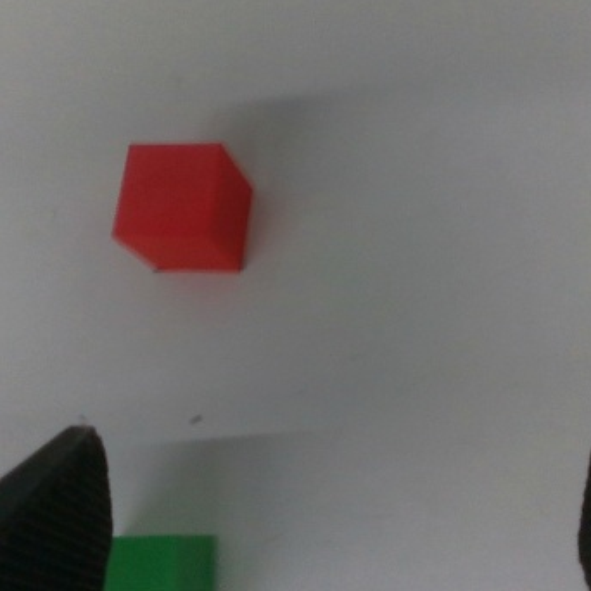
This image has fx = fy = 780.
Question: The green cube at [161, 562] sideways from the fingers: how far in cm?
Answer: 6.6 centimeters left

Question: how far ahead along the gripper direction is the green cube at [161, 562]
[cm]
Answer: About 16.3 centimeters

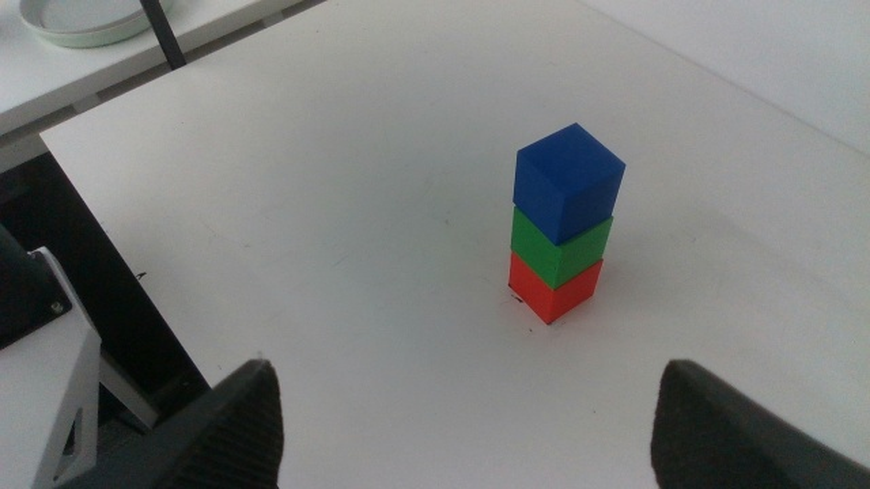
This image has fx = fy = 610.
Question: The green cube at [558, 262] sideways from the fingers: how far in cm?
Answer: 7.7 centimeters right

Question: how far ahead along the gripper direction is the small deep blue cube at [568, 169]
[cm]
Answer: About 27.6 centimeters

